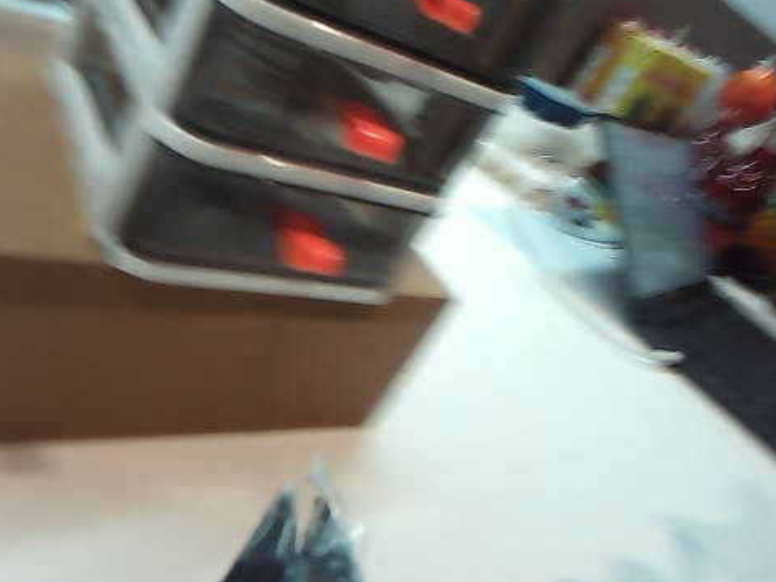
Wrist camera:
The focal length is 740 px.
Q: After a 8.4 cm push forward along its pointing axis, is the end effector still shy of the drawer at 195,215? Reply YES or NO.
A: YES
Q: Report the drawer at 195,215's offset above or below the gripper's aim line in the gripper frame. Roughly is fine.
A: Down 4 cm
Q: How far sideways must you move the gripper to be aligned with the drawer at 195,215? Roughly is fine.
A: Left 6 cm
